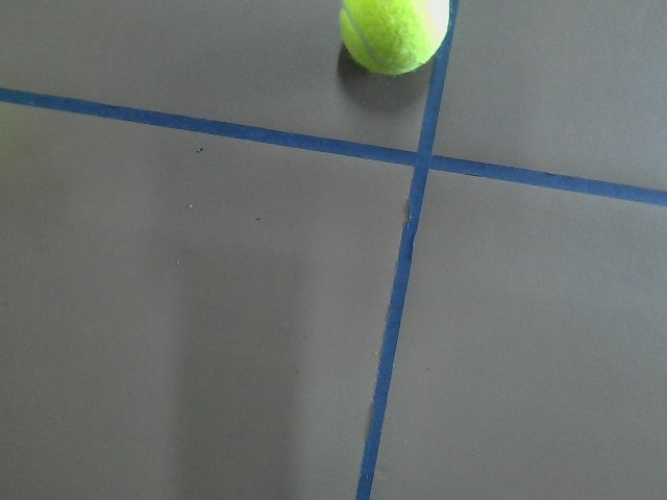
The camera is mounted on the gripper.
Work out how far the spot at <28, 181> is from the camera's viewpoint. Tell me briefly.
The distance between the lens and the spot at <28, 181> is 35.8 centimeters.
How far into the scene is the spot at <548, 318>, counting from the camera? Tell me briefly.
Looking through the camera, the spot at <548, 318> is about 34.4 centimeters away.
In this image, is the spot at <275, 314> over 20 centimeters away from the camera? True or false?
True
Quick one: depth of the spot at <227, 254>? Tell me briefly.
From the lens, the spot at <227, 254> is about 35.3 centimeters away.
